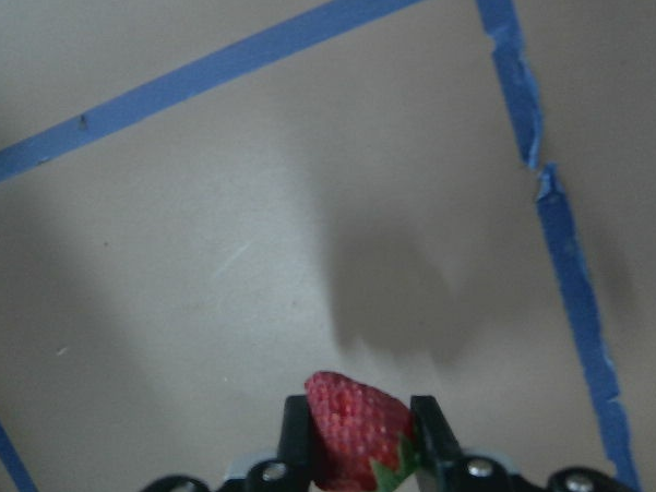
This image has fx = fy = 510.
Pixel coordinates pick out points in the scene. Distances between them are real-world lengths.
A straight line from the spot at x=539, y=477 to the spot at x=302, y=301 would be 10.6 centimeters long.
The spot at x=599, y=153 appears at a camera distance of 15.2 centimeters.
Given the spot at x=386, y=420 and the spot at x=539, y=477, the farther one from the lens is the spot at x=539, y=477.
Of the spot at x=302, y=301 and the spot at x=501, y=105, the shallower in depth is the spot at x=501, y=105.
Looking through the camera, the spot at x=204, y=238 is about 17.7 centimeters away.
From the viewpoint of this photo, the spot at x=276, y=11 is 15.5 centimeters away.
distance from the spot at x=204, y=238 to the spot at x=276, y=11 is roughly 7.8 centimeters
